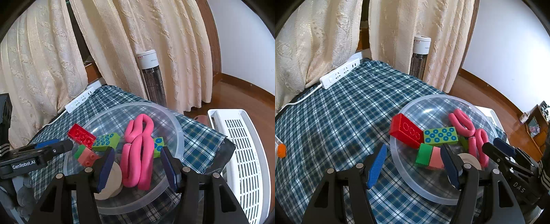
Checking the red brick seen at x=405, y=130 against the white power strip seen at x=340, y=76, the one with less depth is the red brick.
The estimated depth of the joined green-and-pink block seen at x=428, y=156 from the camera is 14 centimetres.
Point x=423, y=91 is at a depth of 29 centimetres.
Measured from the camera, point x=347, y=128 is 19 centimetres away.
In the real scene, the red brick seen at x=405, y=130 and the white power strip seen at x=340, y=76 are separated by 35 centimetres, point to point.
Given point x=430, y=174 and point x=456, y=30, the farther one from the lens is point x=456, y=30.
